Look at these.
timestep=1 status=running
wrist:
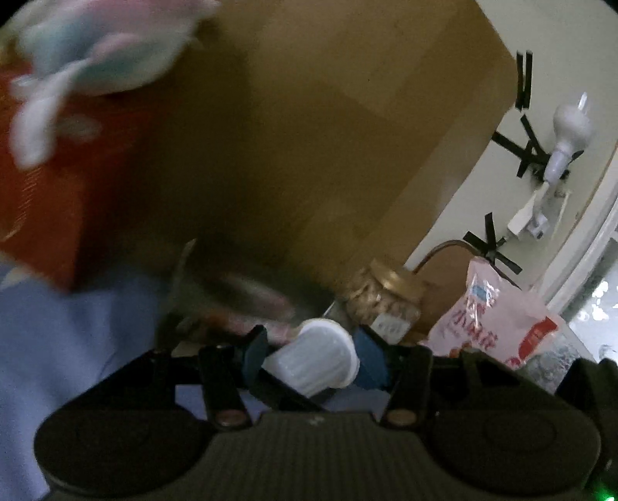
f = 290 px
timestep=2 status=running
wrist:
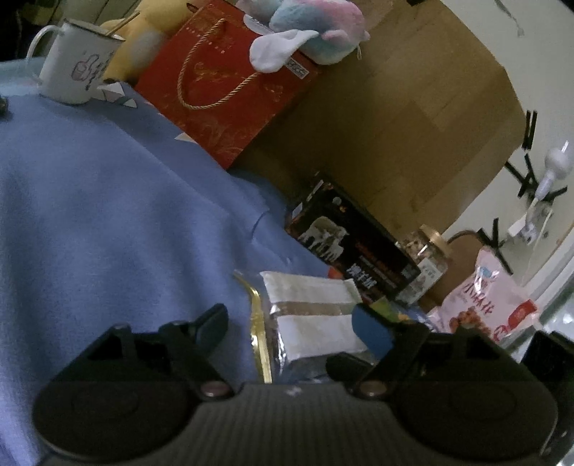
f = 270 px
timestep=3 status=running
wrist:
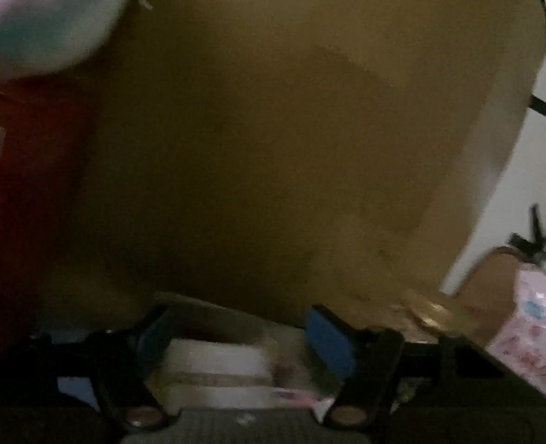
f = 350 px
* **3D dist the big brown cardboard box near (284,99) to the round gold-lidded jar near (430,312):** 9.3 inches
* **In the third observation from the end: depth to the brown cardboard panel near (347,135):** 12.4 inches
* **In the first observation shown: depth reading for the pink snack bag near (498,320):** 15.8 inches
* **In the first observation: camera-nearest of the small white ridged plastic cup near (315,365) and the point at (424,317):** the small white ridged plastic cup near (315,365)
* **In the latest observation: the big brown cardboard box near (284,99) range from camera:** 10.7 inches
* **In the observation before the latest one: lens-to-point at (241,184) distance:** 13.4 inches
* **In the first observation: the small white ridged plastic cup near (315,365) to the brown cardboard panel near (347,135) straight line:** 10.8 inches
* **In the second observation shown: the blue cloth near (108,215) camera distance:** 5.5 inches
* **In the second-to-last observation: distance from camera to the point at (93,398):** 1.7 inches
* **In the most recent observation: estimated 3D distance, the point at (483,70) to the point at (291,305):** 12.6 inches
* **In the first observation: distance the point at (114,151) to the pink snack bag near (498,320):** 22.4 inches
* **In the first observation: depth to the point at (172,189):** 12.3 inches
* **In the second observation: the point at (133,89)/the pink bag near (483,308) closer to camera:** the point at (133,89)
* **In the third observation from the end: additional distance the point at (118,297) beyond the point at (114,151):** 2.4 inches
